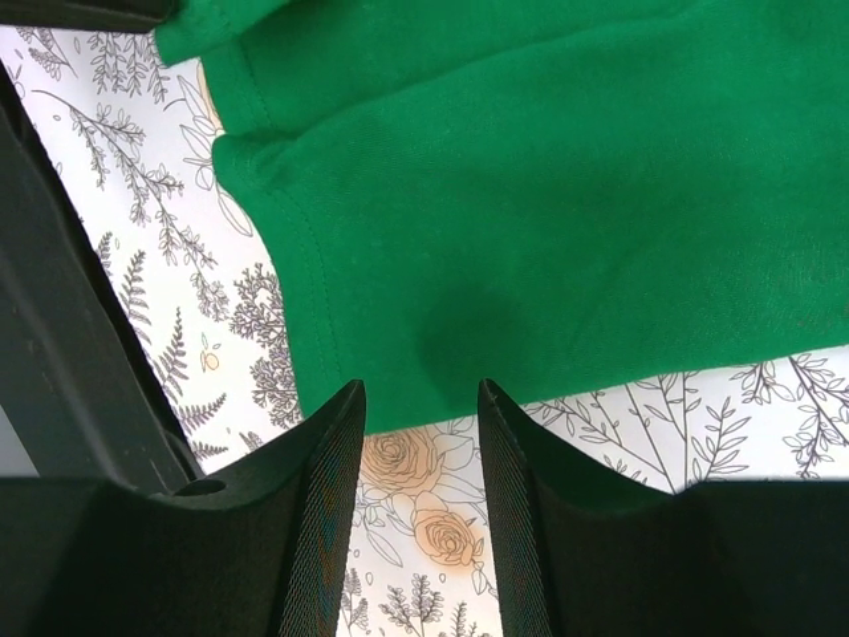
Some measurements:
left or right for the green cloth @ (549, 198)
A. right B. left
A
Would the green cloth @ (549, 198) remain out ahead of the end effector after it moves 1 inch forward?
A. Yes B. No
A
